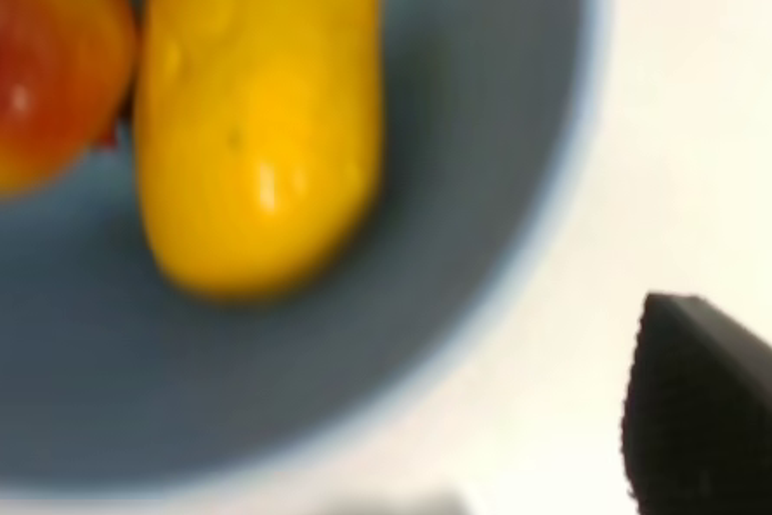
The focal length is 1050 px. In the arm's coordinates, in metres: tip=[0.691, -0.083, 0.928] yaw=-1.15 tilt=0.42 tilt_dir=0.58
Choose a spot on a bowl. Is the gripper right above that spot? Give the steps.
Bowl: at (118, 384)
Going straight down, the gripper lands at: (307, 259)
Error right in the image ≈ -0.040 m
Error up in the image ≈ -0.026 m
Image right, in the arm's axes = (cos(yaw), sin(yaw)) = (cos(-1.15), sin(-1.15)) = (0.408, -0.913)
Image up, in the arm's axes = (-sin(yaw), cos(yaw)) = (0.913, 0.408)
Move = error right × image right + error up × image up = -0.040 × (0.408, -0.913) + (-0.026) × (0.913, 0.408) = (-0.040, 0.026) m
Target = tip + move = (0.691, -0.083) + (-0.040, 0.026) = (0.651, -0.057) m
Distance to move = √((-0.040)² + 0.026²) = 0.048 m
Lined up (within 0.02 m)? 0.048 ≥ 0.02, so no
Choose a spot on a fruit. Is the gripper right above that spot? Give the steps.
Fruit: at (261, 59)
Going straight down, the gripper lands at: (307, 259)
Error right in the image ≈ -0.010 m
Error up in the image ≈ 0.042 m
Image right, in the arm's axes = (cos(yaw), sin(yaw)) = (cos(-1.15), sin(-1.15)) = (0.408, -0.913)
Image up, in the arm's axes = (-sin(yaw), cos(yaw)) = (0.913, 0.408)
Move = error right × image right + error up × image up = -0.010 × (0.408, -0.913) + 0.042 × (0.913, 0.408) = (0.034, 0.026) m
Target = tip + move = (0.691, -0.083) + (0.034, 0.026) = (0.725, -0.057) m
Distance to move = √(0.034² + 0.026²) = 0.043 m
Lined up (within 0.02 m)? 0.043 ≥ 0.02, so no
